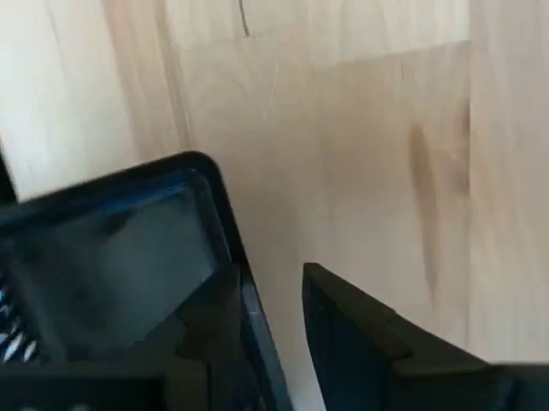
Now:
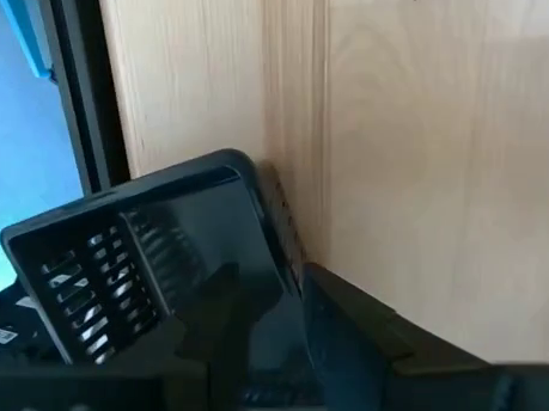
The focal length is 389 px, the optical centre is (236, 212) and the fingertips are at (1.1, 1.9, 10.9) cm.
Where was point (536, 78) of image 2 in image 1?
[362, 95]
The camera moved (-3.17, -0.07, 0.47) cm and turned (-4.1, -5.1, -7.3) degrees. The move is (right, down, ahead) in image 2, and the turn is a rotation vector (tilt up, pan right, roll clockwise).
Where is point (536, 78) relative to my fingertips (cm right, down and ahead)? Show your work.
In image 1: (362, 95)
Lens distortion: small
Without the rotation = (362, 95) rotated by (4.1, 5.1, 7.3) degrees = (422, 80)
Shift in x = 422 - 536 = -114 px
Pixels from centre = 422 - 236 = 186 px
Depth = (focal length · move right - pixels from centre · move ahead) / shift = (389 · (-3.17) - 186 · 0.47) / (-114) = (-1233.13 - 87.42) / (-114) = -1320.55 / (-114) = 11.6 cm
Right of the camera ≈ 9.1 cm
Down from the camera ≈ -4.1 cm
Offset = (right, down, depth) - fingertips = (9.1, -4.1, 11.6) - (1.1, 1.9, 10.9) = (8.0, -6.0, 0.7) cm
Is that point where the fingertips would close? no
